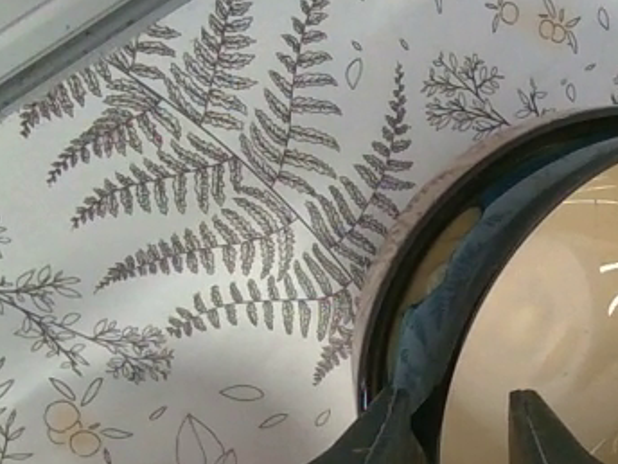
Which one is deeper in the image, the spot at pixel (604, 374) or the spot at pixel (94, 380)?
Answer: the spot at pixel (94, 380)
What's the distance to the spot at pixel (257, 193) from the camera position? A rough figure will do.
Answer: approximately 22cm
dist the spot at pixel (608, 232) to the spot at pixel (475, 126)? A rough figure will do.
Answer: approximately 6cm
please estimate depth for the spot at pixel (67, 180)
A rough figure will do.
Answer: approximately 22cm
